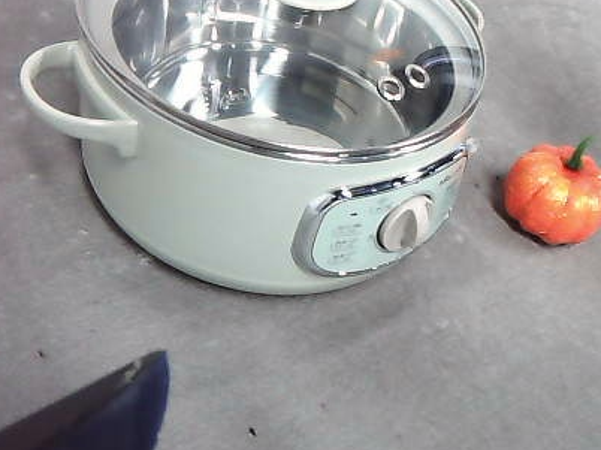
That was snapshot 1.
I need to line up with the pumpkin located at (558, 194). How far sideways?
11.7 centimetres right
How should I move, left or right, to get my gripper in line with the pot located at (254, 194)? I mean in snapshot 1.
left
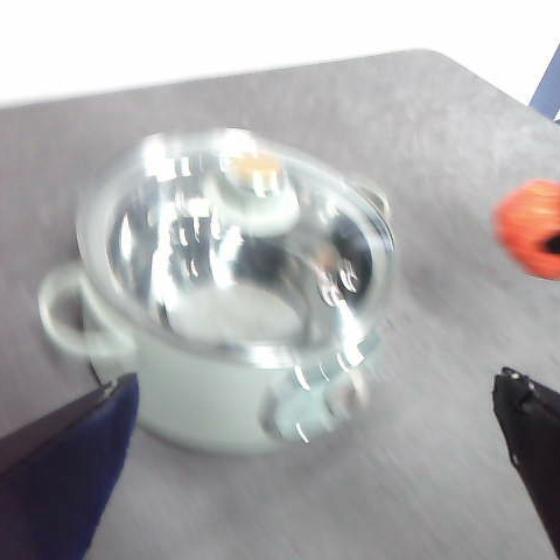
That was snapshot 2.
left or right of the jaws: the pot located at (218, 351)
left
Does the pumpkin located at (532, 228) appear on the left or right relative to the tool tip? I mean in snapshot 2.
right
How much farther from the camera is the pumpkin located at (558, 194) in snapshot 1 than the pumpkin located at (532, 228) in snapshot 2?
8.2 centimetres
